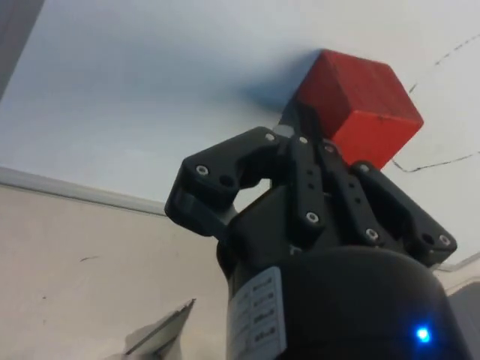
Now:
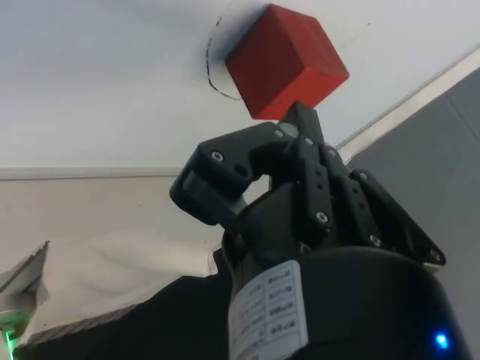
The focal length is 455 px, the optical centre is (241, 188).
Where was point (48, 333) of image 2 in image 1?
out of view
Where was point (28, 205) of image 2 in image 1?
[193, 255]
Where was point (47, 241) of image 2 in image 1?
[194, 299]
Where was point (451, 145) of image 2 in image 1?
out of view
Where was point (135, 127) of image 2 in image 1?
hidden
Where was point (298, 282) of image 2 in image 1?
moved
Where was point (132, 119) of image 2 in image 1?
hidden
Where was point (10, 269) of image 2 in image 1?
[154, 323]
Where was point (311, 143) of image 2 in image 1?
moved
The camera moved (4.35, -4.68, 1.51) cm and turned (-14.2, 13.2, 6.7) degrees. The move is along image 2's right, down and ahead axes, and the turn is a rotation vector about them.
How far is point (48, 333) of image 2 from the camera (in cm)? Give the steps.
In image 1: out of view, so can't triangulate
Depth by eye ≈ 87.2 cm
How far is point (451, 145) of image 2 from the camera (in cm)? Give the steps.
In image 1: out of view, so can't triangulate
Depth by eye ≈ 79.7 cm
